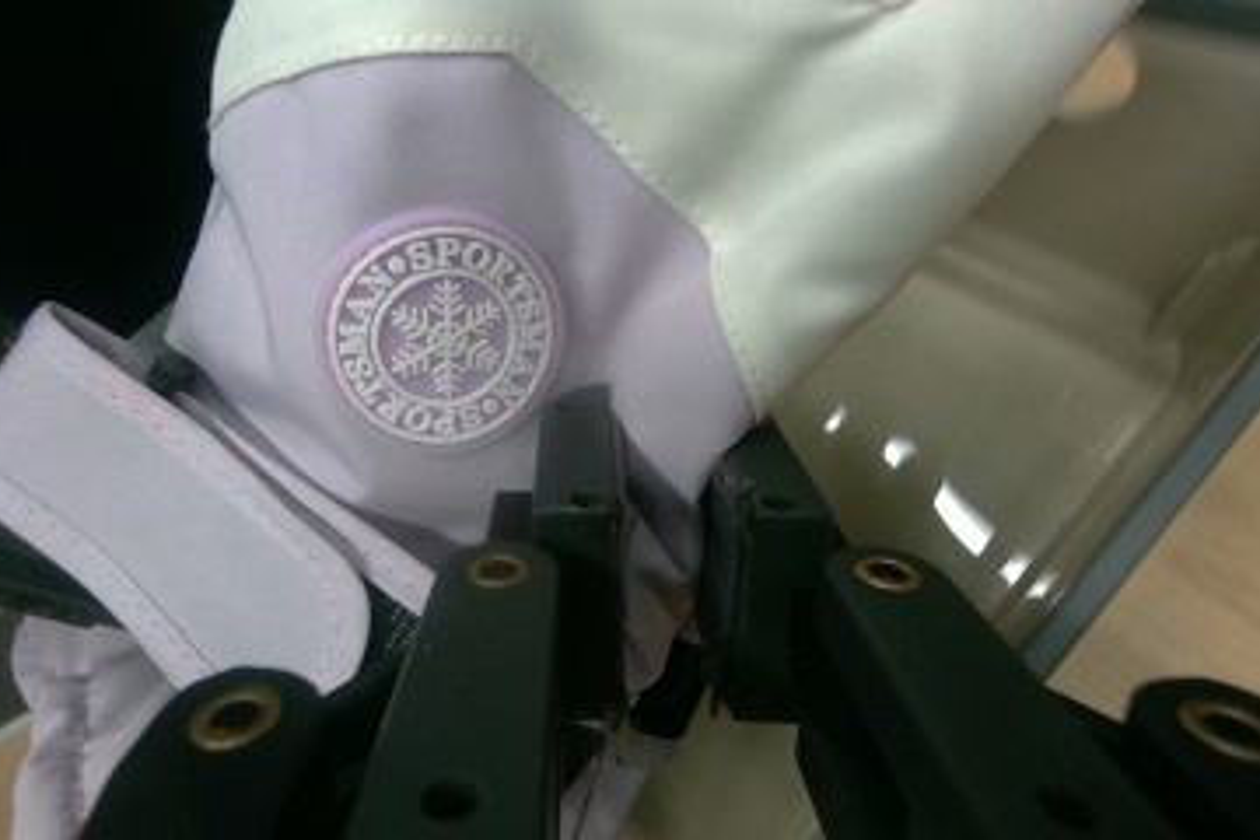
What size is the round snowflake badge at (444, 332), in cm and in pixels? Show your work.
Actual size ≈ 2.7 cm
Opposite edges: (327, 332), (558, 332)
Size in pixels = 558 − 327 = 231 px
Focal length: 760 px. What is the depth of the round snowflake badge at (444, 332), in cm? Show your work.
Distance = focal length × actual size ÷ size in pixels = 760 × 2.7 ÷ 231 = 8.9 cm
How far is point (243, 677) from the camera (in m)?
0.06
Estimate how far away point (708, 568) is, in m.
0.09
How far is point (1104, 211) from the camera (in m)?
0.20
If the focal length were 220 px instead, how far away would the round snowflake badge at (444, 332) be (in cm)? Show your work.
Distance = focal length × actual size ÷ size in pixels = 220 × 2.7 ÷ 231 = 2.6 cm
